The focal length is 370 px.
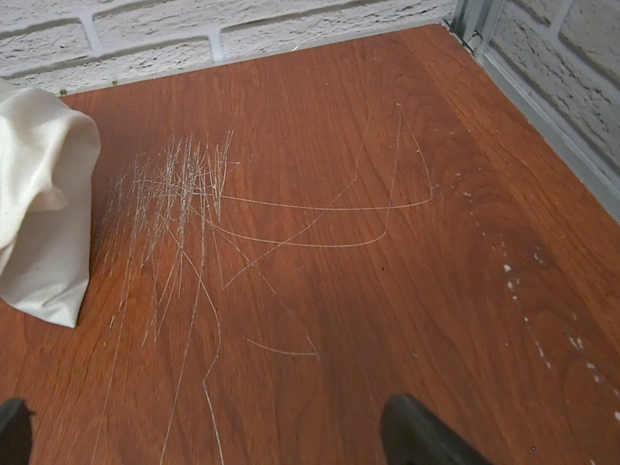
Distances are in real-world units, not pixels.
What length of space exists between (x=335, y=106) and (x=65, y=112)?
234mm

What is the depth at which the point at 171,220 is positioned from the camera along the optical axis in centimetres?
27.6

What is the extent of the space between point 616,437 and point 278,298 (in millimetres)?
163

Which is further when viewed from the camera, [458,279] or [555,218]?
[555,218]

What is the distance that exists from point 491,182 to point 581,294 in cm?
8.3

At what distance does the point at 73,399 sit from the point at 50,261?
8.1 cm

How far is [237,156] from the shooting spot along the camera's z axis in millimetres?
316

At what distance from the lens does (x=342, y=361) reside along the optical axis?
0.736 feet

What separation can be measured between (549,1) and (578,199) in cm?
19.0

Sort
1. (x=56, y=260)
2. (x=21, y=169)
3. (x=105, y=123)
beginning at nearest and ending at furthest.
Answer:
(x=21, y=169), (x=56, y=260), (x=105, y=123)

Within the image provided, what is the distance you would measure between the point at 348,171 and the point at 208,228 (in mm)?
118

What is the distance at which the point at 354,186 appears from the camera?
0.979 ft

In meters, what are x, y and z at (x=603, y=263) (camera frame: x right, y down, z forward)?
(0.162, 0.015, 0.268)

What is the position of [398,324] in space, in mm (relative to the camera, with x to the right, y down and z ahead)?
(47, 49, 239)

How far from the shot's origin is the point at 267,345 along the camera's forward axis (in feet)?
0.741

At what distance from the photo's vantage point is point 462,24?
441 mm

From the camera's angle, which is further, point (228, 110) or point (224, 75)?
point (224, 75)

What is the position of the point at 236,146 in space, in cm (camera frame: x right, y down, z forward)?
(-6.7, -7.3, 32.4)

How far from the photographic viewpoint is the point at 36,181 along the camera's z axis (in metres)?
0.153

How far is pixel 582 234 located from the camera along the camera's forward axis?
0.914 feet

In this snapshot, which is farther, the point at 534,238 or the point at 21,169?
the point at 534,238

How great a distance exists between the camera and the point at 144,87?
37.9 cm

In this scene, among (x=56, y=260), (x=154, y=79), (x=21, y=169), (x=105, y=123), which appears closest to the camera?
(x=21, y=169)
